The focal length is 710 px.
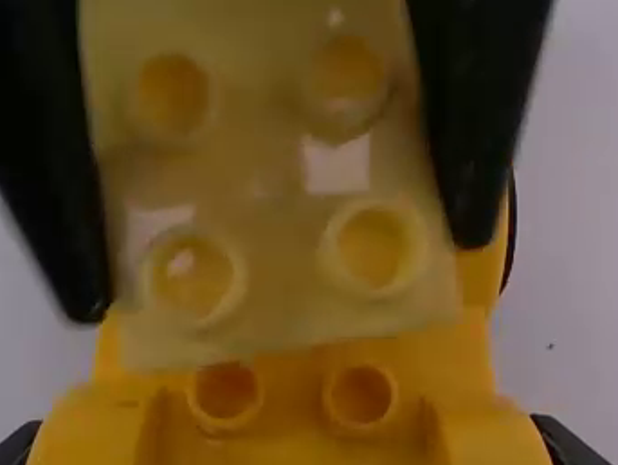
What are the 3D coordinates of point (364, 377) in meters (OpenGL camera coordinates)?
(0.007, -0.018, -0.089)

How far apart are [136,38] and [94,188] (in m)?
0.016

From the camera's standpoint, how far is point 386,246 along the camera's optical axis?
0.074m

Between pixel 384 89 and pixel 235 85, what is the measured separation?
0.015 metres

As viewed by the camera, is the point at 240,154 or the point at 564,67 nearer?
the point at 240,154

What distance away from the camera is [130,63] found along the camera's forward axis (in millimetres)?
71

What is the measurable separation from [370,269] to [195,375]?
1.12 inches

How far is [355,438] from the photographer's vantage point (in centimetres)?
8.7

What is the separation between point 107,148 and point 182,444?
0.125 feet

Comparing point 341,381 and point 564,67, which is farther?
point 564,67

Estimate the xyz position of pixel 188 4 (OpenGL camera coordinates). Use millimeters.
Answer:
(-12, 23, -69)

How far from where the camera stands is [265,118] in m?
0.072

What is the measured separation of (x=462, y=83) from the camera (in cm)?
6.2

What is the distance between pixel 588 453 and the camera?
0.082 meters

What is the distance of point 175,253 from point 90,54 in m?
0.022

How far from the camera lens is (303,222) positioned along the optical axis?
0.074 meters

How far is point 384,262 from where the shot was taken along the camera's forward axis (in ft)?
0.243

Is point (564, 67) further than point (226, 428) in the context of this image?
Yes

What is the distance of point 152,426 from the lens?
8.4 centimetres

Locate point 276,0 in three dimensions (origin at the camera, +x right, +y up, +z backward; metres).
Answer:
(-0.003, 0.023, -0.069)
